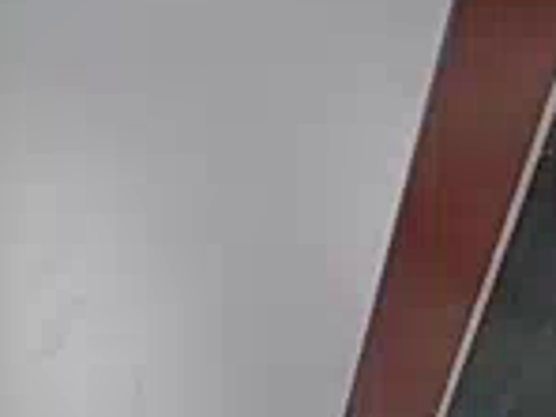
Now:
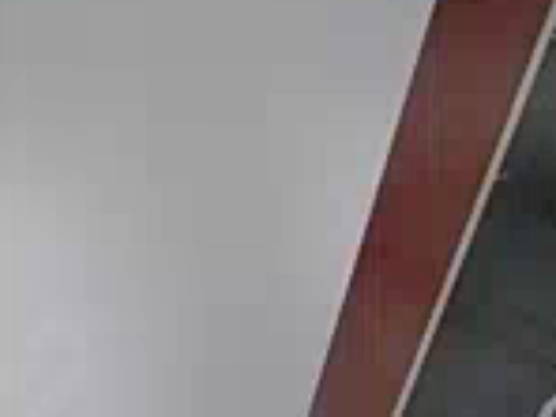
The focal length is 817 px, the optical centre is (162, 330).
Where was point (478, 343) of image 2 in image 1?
[528, 325]
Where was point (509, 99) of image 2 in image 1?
[550, 70]
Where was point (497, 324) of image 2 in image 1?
[547, 305]
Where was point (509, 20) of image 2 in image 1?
out of view
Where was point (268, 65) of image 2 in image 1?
out of view
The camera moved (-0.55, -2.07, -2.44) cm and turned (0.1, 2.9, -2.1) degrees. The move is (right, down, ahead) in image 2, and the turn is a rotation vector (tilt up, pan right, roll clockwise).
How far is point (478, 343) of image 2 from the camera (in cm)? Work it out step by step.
In image 1: (528, 325)
Lens distortion: small
Corrected for the turn = (528, 325) rotated by (-0.1, -2.9, 2.1) degrees = (479, 339)
Parallax in y = 339 − 343 = -4 px, too small to triangulate
Depth ≈ 390.8 cm
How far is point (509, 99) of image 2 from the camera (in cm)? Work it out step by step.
In image 1: (550, 70)
Lens distortion: small
Corrected for the turn = (550, 70) rotated by (-0.1, -2.9, 2.1) degrees = (509, 91)
Parallax in y = 91 − 99 = -8 px, too small to triangulate
Depth ≈ 279.4 cm
